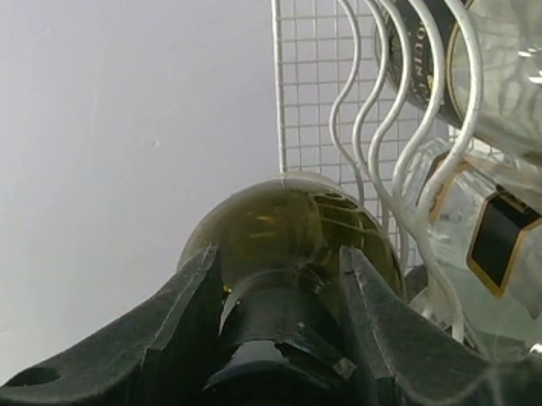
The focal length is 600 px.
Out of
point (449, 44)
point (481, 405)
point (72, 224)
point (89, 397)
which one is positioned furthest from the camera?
point (72, 224)

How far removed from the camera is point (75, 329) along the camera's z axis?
0.52 meters

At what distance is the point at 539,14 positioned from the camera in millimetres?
204

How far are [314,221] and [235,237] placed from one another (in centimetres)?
2.3

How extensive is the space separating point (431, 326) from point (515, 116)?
0.15m

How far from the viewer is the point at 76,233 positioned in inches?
20.66

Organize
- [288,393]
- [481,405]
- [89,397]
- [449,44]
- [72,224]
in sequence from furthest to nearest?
[72,224], [449,44], [288,393], [89,397], [481,405]

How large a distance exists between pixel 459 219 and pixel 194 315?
0.678 ft

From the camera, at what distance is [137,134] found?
531 mm

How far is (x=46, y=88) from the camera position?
1.729ft

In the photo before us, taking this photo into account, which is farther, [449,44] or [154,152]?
[154,152]

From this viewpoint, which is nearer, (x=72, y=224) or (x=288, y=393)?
(x=288, y=393)

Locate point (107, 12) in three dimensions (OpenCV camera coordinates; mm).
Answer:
(-145, -170, 535)

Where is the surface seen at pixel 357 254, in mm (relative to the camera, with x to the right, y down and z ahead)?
(20, 12, 140)

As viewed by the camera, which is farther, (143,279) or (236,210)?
(143,279)

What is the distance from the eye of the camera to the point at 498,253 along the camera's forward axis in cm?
24.4

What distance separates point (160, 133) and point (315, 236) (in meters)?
0.39

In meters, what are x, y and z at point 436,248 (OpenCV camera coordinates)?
(0.086, 0.024, 0.305)

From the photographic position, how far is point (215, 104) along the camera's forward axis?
0.54m

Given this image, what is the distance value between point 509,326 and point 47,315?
0.41 meters

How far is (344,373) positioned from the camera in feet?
0.32

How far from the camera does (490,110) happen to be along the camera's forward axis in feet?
0.74

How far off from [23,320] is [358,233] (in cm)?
42.9
